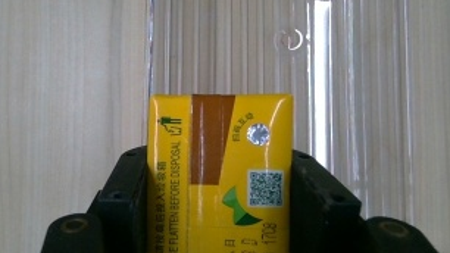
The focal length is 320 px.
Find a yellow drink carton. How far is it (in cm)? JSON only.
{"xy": [219, 140], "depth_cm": 7.4}
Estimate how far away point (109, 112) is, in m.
0.203
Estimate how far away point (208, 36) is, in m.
0.206
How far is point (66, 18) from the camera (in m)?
0.208
